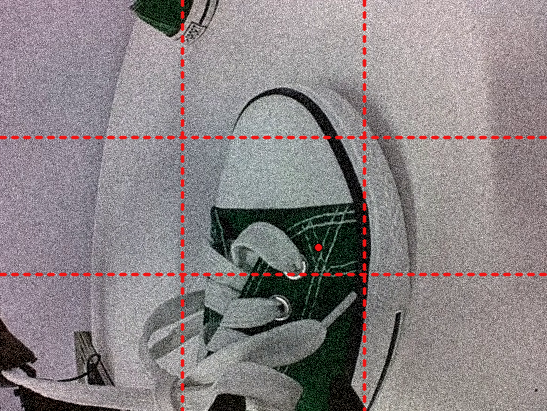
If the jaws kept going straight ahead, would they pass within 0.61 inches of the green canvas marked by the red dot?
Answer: No.
